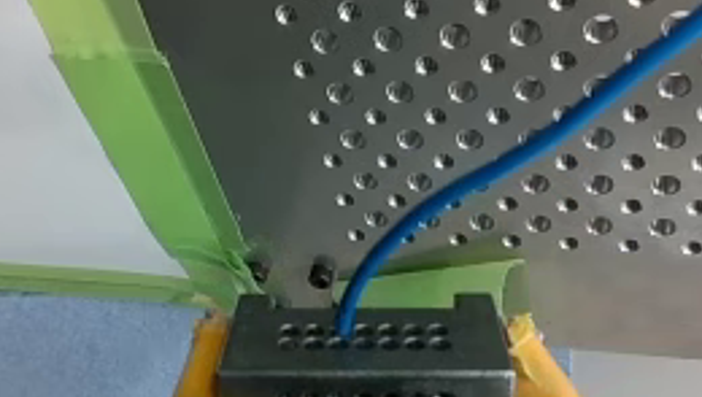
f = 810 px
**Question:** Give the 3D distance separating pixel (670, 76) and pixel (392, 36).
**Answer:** The 3D distance between pixel (670, 76) and pixel (392, 36) comes to 82mm.

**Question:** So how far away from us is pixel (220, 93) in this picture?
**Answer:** The depth of pixel (220, 93) is 285mm.

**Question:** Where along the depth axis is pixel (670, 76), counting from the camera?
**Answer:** The estimated depth of pixel (670, 76) from the camera is 238mm.

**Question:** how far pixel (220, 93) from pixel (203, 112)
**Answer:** The 3D distance between pixel (220, 93) and pixel (203, 112) comes to 13mm.

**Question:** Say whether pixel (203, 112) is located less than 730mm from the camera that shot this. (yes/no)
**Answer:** yes

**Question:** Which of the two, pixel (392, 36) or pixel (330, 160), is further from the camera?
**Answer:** Depth comparison of pixel (392, 36) and pixel (330, 160): the farther is pixel (330, 160).

